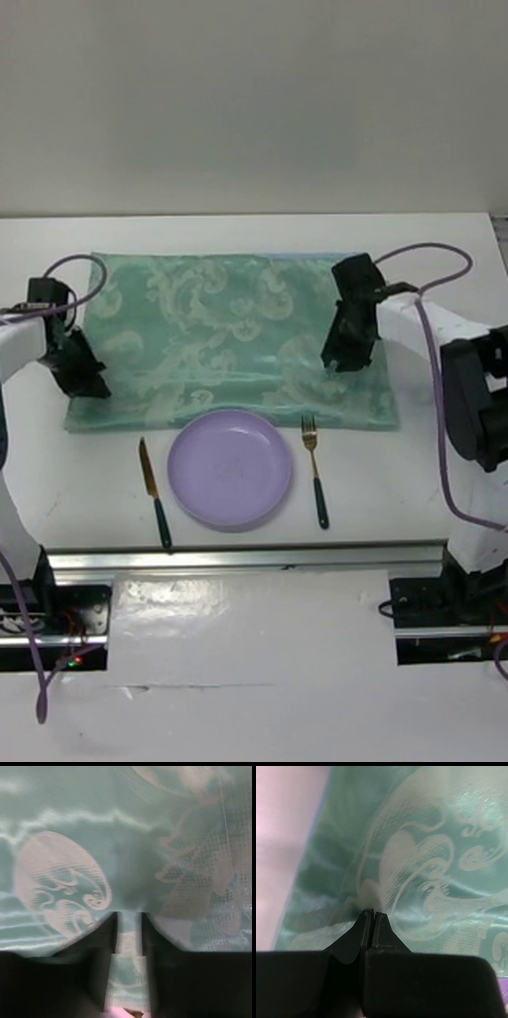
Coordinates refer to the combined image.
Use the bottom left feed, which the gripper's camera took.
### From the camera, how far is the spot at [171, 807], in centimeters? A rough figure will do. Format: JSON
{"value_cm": 12}

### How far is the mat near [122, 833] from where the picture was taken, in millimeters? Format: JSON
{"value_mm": 131}

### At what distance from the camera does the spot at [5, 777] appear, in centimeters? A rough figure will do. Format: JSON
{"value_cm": 13}

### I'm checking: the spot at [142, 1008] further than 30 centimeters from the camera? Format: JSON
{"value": false}

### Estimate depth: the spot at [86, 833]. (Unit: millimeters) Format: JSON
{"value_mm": 138}

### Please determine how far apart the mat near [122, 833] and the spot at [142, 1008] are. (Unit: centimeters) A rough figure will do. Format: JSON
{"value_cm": 17}

